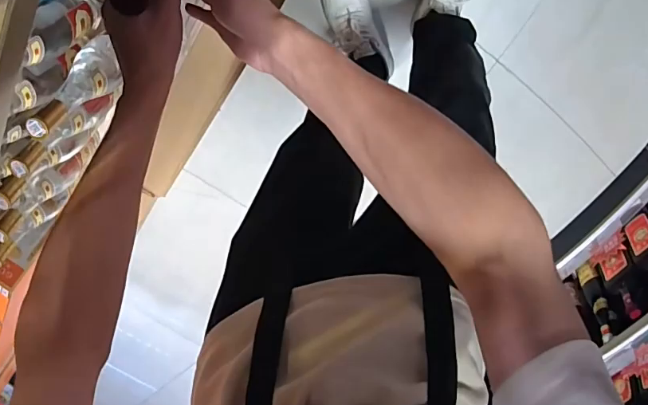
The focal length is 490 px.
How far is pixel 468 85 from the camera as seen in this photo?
70.9 centimetres

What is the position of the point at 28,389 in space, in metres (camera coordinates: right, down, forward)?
(-0.206, 0.148, 0.299)

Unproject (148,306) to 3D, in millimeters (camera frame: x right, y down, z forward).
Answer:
(-697, 437, 1892)

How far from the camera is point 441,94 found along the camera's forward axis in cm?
72.9

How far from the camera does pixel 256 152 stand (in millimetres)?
1323

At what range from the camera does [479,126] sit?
0.660m

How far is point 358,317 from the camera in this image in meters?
0.498

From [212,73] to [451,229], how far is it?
558 mm

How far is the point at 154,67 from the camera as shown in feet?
1.280

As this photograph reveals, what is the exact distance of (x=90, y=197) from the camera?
355 mm

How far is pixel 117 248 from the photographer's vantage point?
380 mm

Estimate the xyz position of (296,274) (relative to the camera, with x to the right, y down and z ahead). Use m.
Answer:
(-0.029, 0.082, 0.561)

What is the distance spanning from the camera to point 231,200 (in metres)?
1.431
